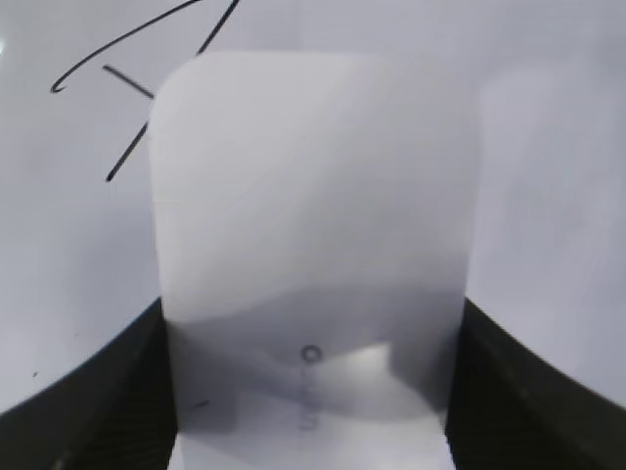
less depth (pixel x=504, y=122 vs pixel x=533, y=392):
pixel x=533, y=392
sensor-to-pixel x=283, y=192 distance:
9 centimetres
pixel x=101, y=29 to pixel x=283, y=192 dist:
19 centimetres
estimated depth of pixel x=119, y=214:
24 centimetres
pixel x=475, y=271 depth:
26 centimetres
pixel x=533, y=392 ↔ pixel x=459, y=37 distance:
20 centimetres
